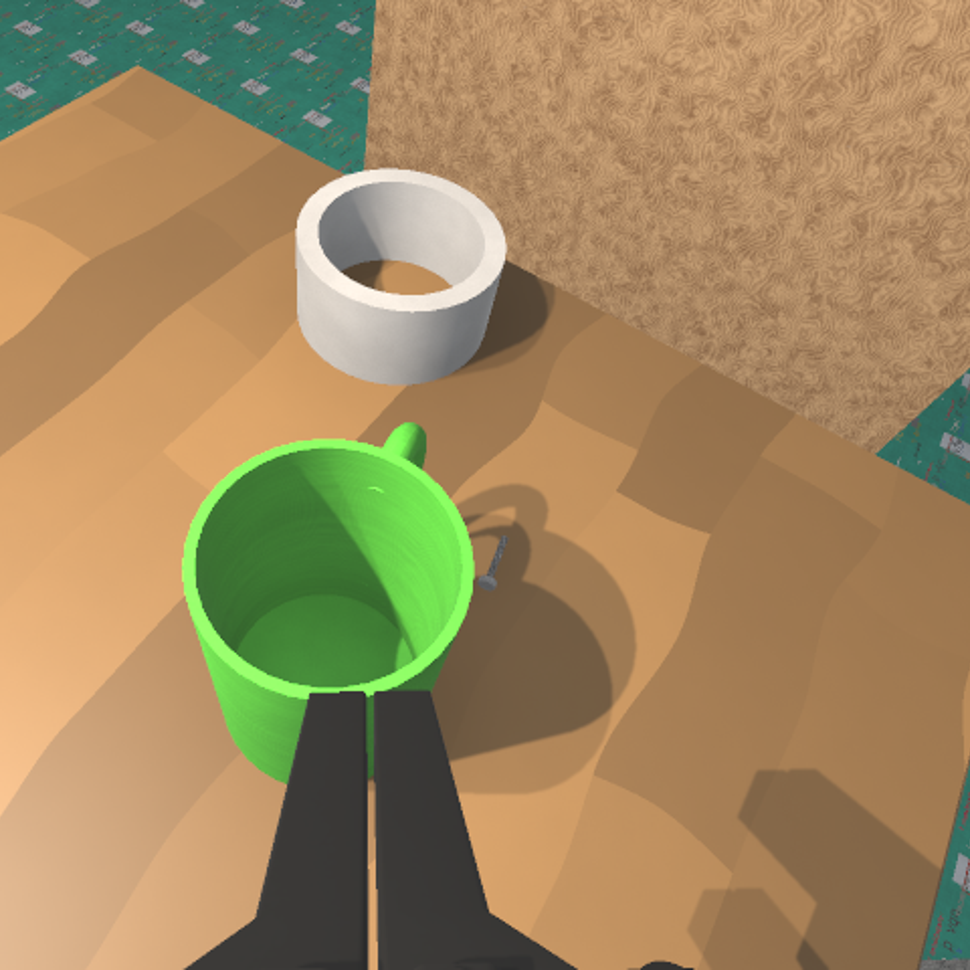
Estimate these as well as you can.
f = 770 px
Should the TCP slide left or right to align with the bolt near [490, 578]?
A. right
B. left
A
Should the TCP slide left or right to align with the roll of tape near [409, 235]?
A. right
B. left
A
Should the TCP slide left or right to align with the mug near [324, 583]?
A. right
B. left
B
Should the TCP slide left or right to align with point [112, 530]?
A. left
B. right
A
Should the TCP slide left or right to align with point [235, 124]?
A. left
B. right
A
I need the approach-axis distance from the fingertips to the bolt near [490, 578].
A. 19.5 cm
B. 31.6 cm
A
